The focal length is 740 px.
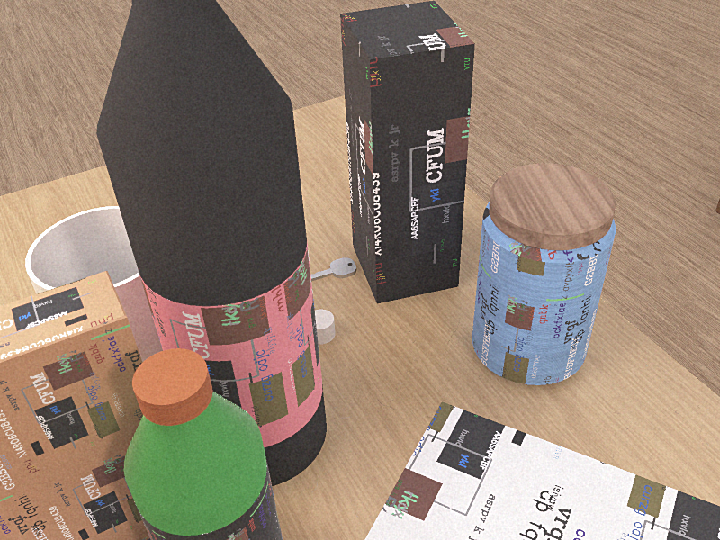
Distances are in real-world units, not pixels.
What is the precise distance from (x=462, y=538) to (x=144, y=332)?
234 millimetres

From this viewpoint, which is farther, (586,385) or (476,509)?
(586,385)

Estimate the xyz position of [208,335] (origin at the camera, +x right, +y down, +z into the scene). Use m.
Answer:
(-0.075, 0.032, 0.365)

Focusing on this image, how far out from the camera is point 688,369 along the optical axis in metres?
1.486

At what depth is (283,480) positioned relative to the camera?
454 millimetres

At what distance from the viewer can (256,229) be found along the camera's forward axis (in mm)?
332

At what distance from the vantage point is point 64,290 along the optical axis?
0.328 metres

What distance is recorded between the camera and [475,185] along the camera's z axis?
6.575ft

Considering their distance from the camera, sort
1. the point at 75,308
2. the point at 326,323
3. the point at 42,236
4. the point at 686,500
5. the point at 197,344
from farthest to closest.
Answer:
the point at 326,323 → the point at 42,236 → the point at 686,500 → the point at 197,344 → the point at 75,308

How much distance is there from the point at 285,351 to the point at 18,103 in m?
2.432

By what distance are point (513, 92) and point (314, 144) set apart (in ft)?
5.866

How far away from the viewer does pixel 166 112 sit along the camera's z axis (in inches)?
11.67

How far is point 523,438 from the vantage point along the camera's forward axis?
0.473 metres

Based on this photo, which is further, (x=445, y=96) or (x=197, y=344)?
(x=445, y=96)

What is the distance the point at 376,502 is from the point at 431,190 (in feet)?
0.698

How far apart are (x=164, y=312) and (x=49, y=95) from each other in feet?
7.935

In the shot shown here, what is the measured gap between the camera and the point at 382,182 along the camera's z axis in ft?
1.643

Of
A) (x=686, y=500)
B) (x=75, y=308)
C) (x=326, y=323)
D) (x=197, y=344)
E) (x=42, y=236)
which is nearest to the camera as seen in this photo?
(x=75, y=308)

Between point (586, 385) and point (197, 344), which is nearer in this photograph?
point (197, 344)

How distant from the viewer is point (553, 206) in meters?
0.437

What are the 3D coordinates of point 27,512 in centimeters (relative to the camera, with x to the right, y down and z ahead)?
(-15.9, 11.6, 35.2)

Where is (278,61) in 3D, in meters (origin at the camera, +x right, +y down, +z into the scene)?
(-0.292, -0.746, 2.638)

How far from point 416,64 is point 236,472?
26.8 cm
